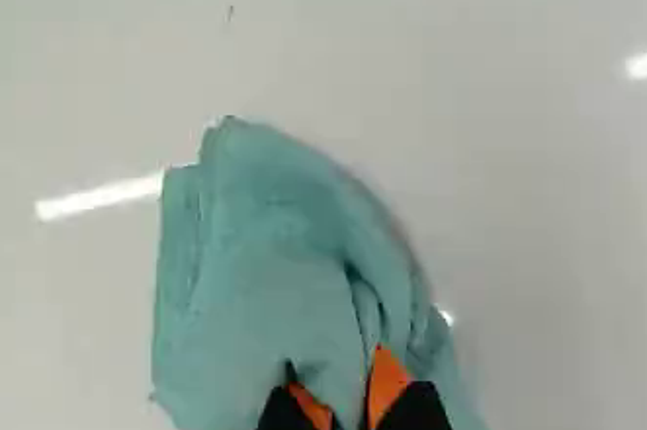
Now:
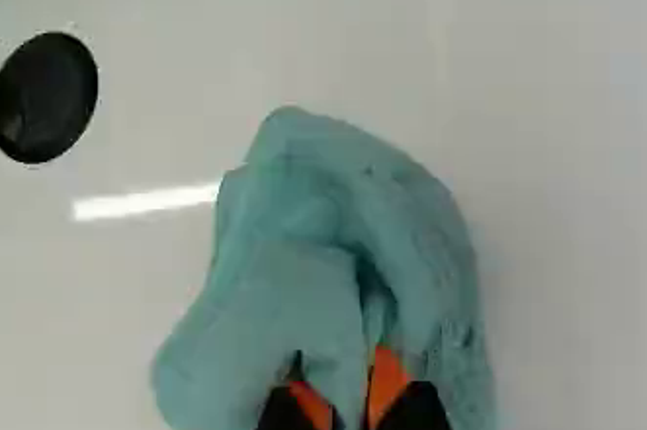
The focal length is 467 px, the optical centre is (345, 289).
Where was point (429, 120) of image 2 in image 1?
out of view
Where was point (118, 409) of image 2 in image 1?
[25, 128]
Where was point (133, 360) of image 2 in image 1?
[36, 88]
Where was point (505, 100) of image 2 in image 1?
out of view
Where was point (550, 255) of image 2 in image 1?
out of view
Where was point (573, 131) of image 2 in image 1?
out of view
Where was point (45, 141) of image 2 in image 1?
out of view
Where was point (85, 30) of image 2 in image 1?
out of view
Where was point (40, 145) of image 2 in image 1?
out of view
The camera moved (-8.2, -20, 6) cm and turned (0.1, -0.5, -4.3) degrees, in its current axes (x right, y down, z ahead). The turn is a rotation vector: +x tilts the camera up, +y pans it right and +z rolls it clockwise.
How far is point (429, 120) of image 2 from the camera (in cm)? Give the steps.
Same point in image 1: out of view, so can't triangulate
Depth ≈ 24.1 cm
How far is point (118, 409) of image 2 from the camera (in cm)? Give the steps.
Same point in image 1: (25, 128)
Lens distortion: small
Without the rotation = (25, 128) rotated by (-0.1, 0.5, 4.3) degrees = (44, 107)
Shift in y = 107 - 409 = -302 px
Pixels from centre = 107 - 289 = -182 px
Depth = (focal length * move down - pixels from centre * move ahead) / shift = (467 * (-20) - (-182) * 6) / (-302) = (-9340 - (-1092)) / (-302) = -8248 / (-302) = 27.3 cm
